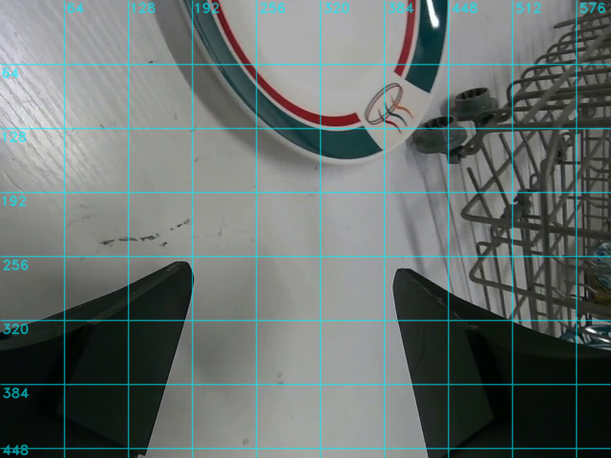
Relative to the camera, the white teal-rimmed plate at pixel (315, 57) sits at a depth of 21.4 centimetres.
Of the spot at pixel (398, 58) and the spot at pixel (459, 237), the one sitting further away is the spot at pixel (459, 237).
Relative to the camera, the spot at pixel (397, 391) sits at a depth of 32.2 centimetres.
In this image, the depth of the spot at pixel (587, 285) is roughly 56.0 centimetres.
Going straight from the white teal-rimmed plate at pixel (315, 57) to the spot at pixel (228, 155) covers 8.1 centimetres.
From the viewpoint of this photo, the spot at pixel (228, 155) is 18.8 centimetres away.
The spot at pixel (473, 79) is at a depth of 33.3 centimetres.
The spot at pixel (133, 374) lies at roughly 10.3 centimetres from the camera.
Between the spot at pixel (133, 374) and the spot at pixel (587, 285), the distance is 66.0 centimetres.
